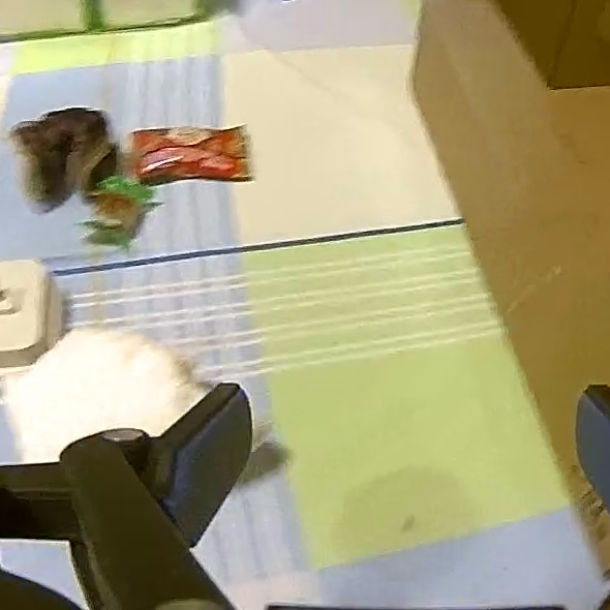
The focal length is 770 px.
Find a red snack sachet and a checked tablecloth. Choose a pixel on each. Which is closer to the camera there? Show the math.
Red snack sachet: pixel (190, 156), depth: about 42.1 cm
Checked tablecloth: pixel (335, 342), depth: about 36.6 cm
Depths: 36.6 < 42.1
Answer: checked tablecloth
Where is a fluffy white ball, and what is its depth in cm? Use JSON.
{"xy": [97, 394], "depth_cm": 27.6}
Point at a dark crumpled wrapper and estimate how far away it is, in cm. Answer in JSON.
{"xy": [61, 156], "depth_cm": 39.2}
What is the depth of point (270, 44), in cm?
52.9
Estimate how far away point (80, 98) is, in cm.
46.1
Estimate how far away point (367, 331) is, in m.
0.374
